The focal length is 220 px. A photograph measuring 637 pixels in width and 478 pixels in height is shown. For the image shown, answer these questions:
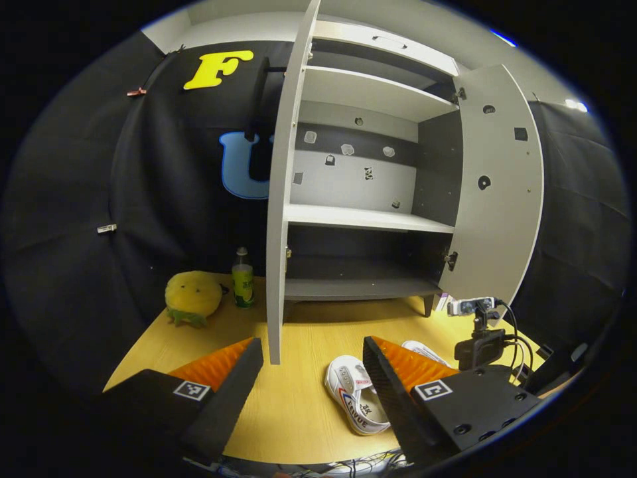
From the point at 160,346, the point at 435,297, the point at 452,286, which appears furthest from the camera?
the point at 435,297

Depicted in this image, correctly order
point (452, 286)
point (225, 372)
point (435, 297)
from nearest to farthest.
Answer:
point (225, 372), point (452, 286), point (435, 297)

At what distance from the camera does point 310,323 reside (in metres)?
0.533

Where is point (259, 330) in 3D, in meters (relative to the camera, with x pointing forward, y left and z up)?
(0.475, 0.149, -0.264)

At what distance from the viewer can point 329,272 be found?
2.012 feet

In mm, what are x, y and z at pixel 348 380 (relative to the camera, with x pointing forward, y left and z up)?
(290, -55, -281)

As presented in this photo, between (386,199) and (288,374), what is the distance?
2.301ft

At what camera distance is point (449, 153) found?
511mm

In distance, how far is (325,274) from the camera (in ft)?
1.953

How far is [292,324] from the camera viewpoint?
20.57 inches

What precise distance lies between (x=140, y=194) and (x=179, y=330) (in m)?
0.664

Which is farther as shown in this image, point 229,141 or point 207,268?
point 207,268

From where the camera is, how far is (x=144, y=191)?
640 millimetres

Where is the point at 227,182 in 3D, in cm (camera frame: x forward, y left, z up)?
(72.7, 34.2, 24.3)

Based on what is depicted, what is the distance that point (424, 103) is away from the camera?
0.484 meters

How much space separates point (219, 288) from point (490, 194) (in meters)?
0.771

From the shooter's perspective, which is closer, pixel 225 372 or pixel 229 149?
pixel 225 372

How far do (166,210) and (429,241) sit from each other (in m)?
0.989

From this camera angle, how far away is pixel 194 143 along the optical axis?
64.7 centimetres

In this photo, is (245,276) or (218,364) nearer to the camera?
(218,364)

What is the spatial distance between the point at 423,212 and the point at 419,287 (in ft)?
1.012

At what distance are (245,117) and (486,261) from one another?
3.122 feet

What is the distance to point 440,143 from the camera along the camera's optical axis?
548 mm
